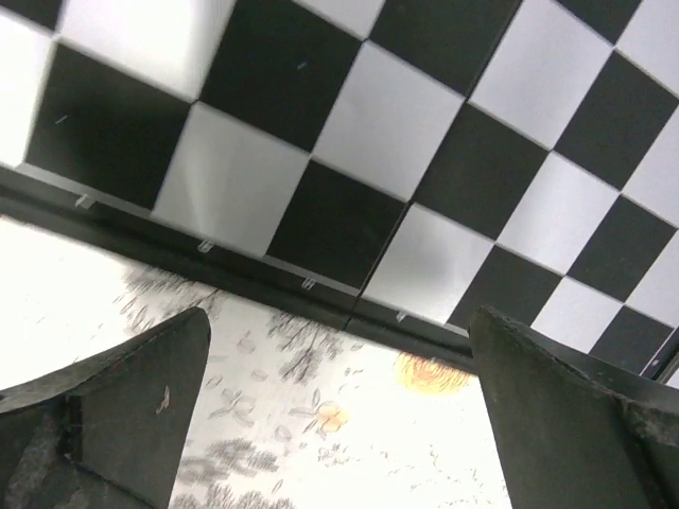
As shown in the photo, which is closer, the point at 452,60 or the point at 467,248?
the point at 452,60

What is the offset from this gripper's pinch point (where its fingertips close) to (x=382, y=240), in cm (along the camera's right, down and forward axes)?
(1.4, -2.5, 0.5)

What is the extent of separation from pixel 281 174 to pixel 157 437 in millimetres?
79

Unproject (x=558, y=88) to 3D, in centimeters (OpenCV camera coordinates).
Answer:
(7.1, -5.4, 14.8)

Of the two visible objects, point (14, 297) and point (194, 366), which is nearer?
point (194, 366)

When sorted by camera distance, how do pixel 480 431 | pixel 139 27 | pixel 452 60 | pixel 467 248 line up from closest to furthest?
pixel 139 27 < pixel 452 60 < pixel 467 248 < pixel 480 431

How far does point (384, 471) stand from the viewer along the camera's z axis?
225 millimetres

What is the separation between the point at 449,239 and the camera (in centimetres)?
16.0

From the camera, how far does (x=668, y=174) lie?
0.170 meters

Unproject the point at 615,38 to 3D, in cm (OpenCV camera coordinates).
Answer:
(8.9, -6.9, 14.6)

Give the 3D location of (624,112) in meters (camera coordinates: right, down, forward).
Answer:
(0.098, -0.049, 0.156)

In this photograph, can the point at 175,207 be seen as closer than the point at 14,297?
Yes

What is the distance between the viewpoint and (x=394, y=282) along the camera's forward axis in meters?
0.162

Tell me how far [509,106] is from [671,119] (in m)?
0.066

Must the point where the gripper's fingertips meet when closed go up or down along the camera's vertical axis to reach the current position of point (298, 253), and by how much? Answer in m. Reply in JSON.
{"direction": "up", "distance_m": 0.020}

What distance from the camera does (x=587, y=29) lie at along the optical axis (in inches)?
5.64

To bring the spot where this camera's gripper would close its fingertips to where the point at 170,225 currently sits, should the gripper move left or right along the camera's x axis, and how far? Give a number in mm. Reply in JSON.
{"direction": "left", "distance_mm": 51}

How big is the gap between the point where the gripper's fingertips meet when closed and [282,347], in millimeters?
47

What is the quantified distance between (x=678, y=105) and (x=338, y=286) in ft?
0.445

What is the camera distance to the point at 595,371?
3.51 inches

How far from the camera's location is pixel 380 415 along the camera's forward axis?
8.30 inches

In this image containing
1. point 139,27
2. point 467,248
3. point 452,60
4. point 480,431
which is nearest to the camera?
point 139,27

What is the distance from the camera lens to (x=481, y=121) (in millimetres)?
146

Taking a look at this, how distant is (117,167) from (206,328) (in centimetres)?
5.6

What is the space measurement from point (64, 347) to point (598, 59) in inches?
8.25

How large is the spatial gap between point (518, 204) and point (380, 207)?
0.051 meters

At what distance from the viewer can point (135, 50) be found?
11.9 cm
